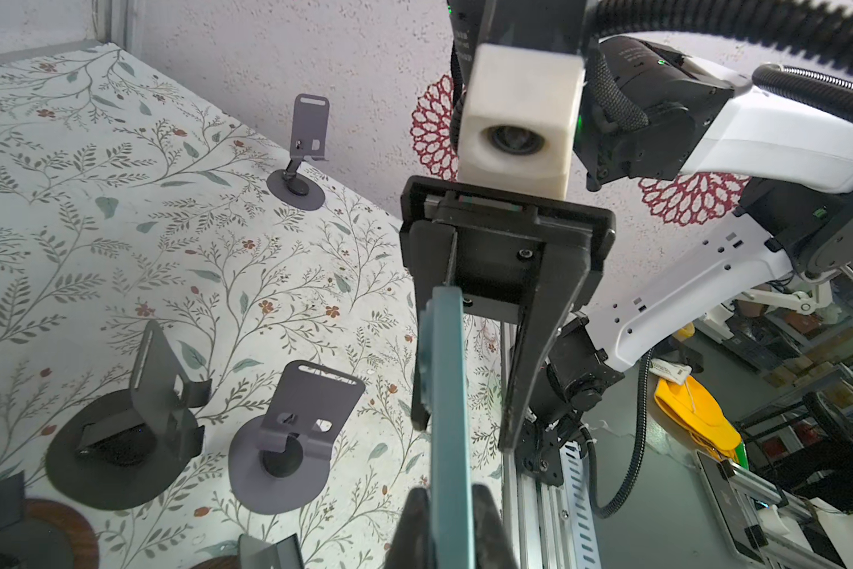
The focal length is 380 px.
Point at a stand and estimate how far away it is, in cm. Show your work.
Location: (126, 445)
Endpoints: (98, 398), (183, 469)
Span in the image = √((183 − 98)² + (469 − 398)²) = 111 px
Physical span ≈ 8.2 cm
Depth = focal length × physical span / span in the image = 380 × 8.2 / 111 = 28.1 cm
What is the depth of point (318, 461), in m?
0.353
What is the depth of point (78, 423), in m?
0.279
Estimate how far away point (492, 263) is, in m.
0.187
